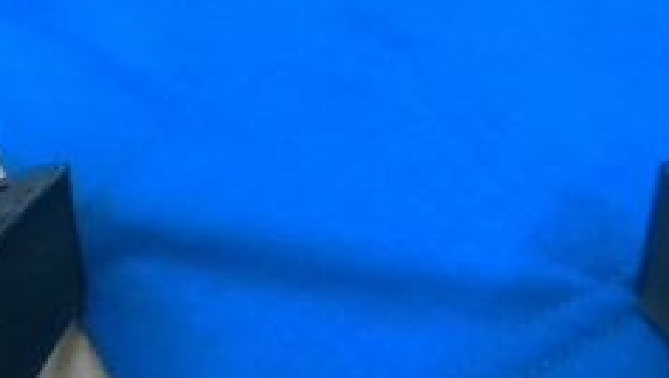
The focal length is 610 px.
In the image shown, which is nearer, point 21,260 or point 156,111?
point 21,260

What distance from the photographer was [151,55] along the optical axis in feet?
0.332

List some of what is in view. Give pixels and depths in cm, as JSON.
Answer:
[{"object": "cloth", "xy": [376, 156], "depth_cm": 9.6}]

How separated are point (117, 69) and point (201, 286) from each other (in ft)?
0.130

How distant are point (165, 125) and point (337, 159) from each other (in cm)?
2.8

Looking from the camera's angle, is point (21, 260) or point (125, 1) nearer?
point (21, 260)

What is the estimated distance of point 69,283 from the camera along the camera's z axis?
0.081 meters

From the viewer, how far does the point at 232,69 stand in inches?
3.99

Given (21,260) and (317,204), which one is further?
(317,204)

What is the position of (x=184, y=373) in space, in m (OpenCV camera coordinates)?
(-0.020, 0.025, 0.083)

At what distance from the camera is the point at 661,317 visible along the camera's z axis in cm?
8.6

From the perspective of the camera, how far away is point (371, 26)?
0.392 ft

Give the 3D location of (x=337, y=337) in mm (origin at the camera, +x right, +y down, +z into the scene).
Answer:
(0, 20, 86)

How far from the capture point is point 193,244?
0.088m

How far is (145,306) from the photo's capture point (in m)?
0.086

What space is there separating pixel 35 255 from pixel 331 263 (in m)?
0.039

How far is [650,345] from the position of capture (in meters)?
0.089

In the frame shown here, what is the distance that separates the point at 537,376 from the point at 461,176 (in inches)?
1.27
